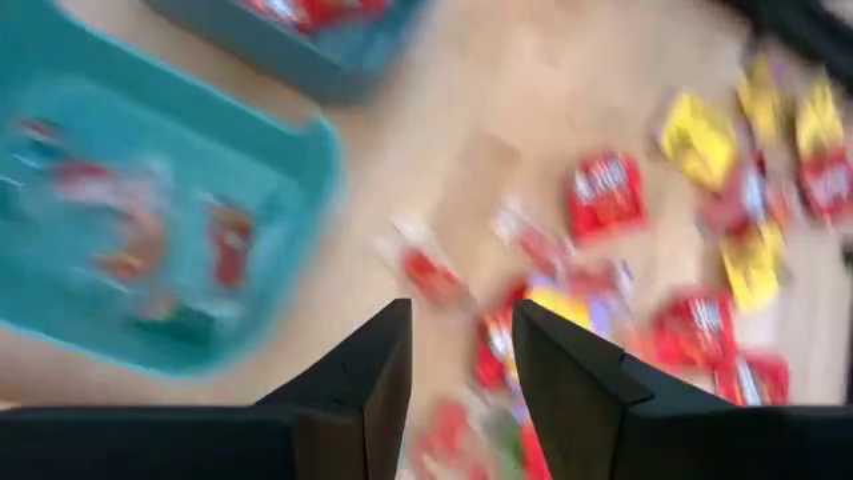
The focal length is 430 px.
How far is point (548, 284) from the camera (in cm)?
31.0
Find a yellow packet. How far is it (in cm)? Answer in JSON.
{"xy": [697, 134], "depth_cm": 39.4}
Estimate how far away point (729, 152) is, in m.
0.400
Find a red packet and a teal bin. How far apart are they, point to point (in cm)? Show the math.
Red packet: pixel (605, 188), depth ≈ 34.9 cm
Teal bin: pixel (137, 118), depth ≈ 26.4 cm
Gap in the image plane ≈ 32.5 cm
Depth gap = 34.9 - 26.4 = 8.5 cm
Straight-line distance = sqrt(gap in the image plane^2 + depth gap^2) = sqrt(32.5^2 + 8.5^2) = 33.6 cm
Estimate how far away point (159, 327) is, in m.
0.239
